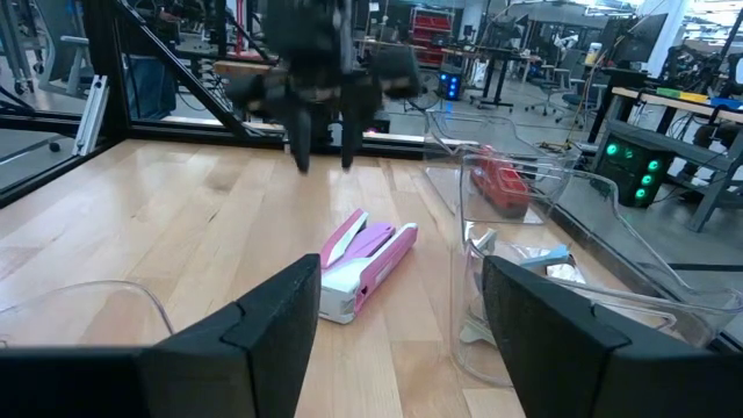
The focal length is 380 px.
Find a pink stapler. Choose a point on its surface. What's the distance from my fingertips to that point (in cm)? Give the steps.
Where the fingertips would meet: at (406, 271), depth ≈ 10.9 cm
Pink stapler: at (362, 253), depth ≈ 36.3 cm
Ahead = object depth - fingertip depth = 36.3 - 10.9 = 25.4 cm
Right of the fingertips ≈ -1.7 cm
Down from the fingertips ≈ 2.6 cm
Distance = √(ahead² + right² + down²) = √(25.4² + (-1.7)² + 2.6²) = 25.6 cm
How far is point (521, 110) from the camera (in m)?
4.49
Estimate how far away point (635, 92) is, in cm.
318.9
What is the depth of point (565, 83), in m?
4.34
